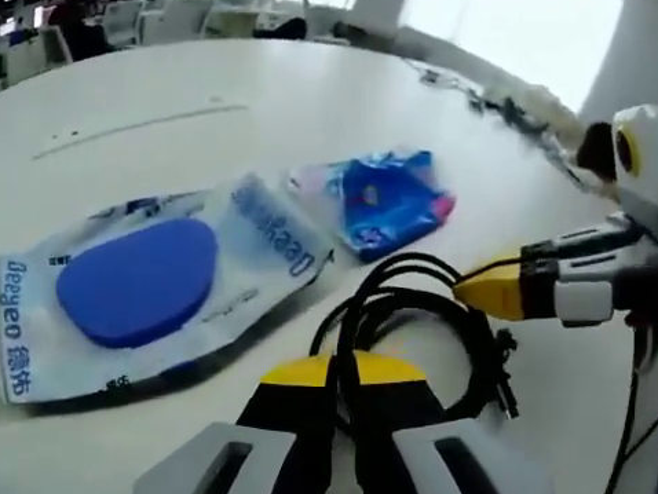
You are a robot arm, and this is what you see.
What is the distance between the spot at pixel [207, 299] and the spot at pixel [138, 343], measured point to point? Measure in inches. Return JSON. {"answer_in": 1.8}
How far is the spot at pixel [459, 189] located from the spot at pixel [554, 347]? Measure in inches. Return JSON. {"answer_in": 8.1}
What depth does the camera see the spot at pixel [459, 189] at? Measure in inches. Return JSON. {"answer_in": 12.3}
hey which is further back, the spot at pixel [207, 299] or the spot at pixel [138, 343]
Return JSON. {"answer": "spot at pixel [207, 299]"}
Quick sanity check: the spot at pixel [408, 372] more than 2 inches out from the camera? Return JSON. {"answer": true}
